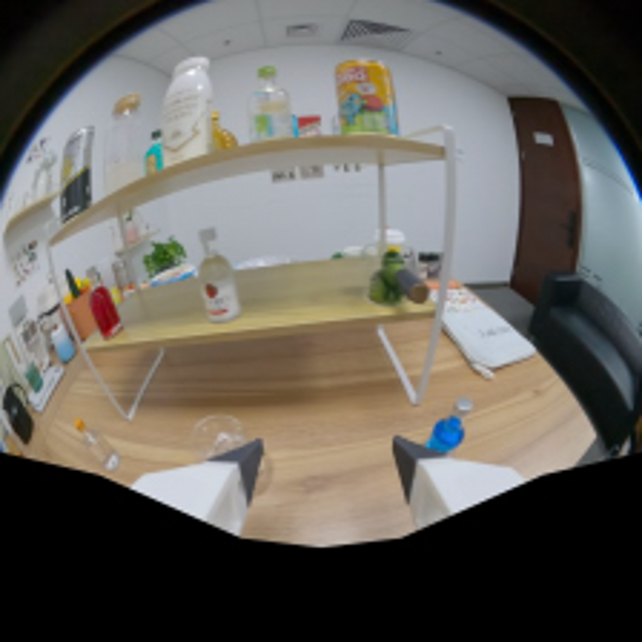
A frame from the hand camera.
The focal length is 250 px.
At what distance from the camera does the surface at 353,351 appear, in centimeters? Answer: 45.8
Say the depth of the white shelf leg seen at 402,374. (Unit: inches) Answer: 15.2
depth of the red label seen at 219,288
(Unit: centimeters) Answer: 23.3
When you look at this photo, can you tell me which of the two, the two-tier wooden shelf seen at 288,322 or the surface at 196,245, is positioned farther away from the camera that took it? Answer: surface at 196,245
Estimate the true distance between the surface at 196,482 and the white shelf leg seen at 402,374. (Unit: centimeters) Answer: 36.4
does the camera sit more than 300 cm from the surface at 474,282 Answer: no
